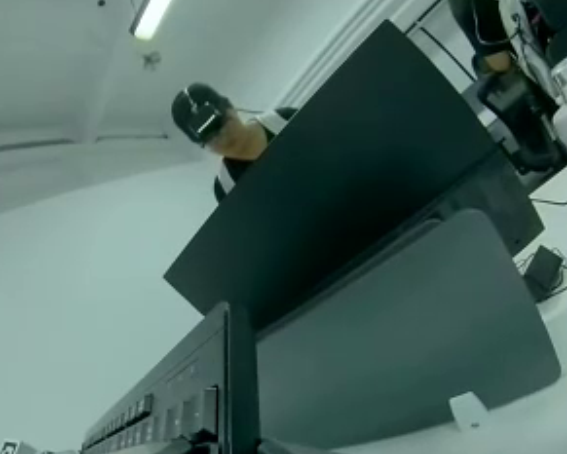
Work out how far the point at column 147, row 147 is from the camera's viewpoint. (Unit: meters) Digits only. 3.42
depth of the point at column 108, row 117
(Unit: meters) Digits only. 2.98
distance camera the point at column 170, row 225
(Unit: meters) Digits only. 2.67
Camera-to-point at column 98, row 119 range? (Unit: meters) Digits only. 2.83
